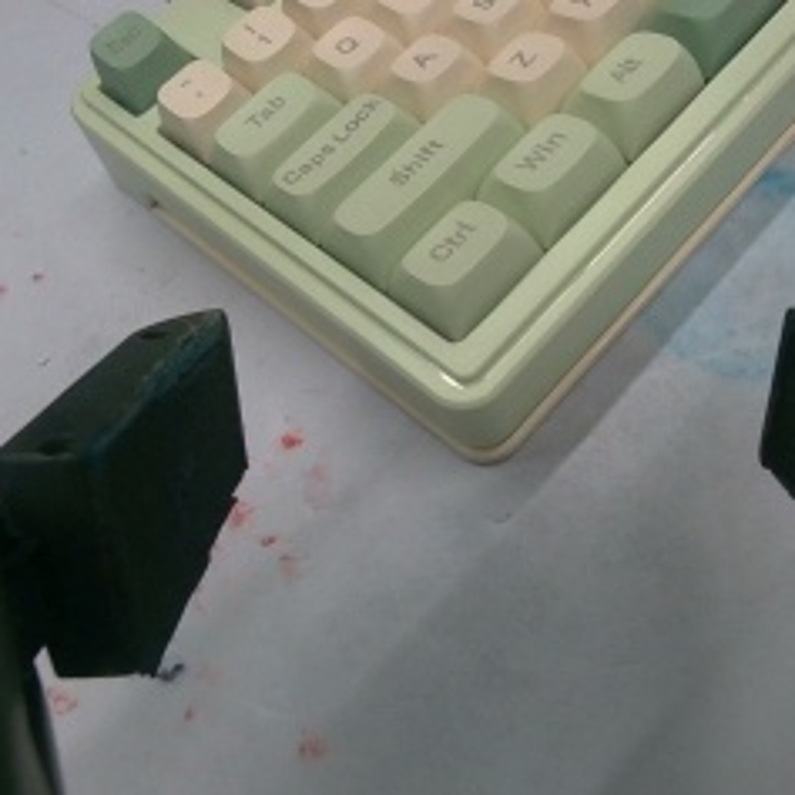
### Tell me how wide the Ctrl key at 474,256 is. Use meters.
0.022

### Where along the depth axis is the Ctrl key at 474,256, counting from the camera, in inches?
4.7

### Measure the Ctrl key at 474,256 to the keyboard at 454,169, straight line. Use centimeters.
2.1

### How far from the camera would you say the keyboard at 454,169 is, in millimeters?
131

